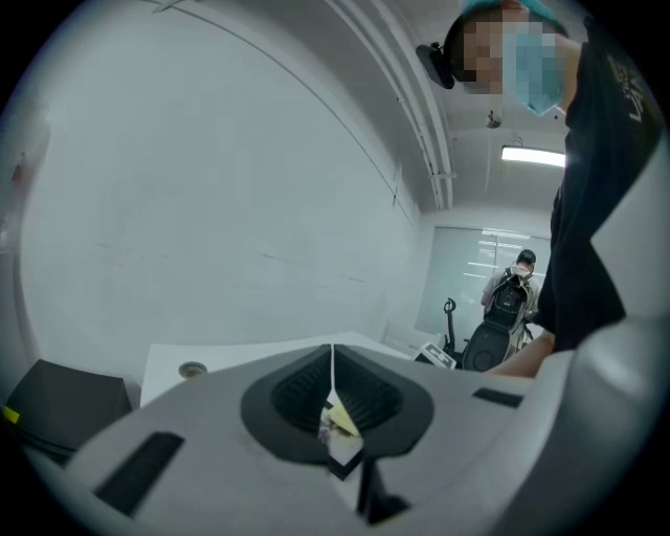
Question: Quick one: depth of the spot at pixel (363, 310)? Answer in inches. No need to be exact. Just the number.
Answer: 55

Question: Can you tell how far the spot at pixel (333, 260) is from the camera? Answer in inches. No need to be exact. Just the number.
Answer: 40

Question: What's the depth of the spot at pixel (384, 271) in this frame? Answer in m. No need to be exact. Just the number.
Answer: 1.61

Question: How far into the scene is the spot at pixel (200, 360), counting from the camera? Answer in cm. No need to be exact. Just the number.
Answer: 28

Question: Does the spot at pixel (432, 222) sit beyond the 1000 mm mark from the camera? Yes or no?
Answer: yes

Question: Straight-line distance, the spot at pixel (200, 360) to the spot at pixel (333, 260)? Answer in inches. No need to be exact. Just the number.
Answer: 34

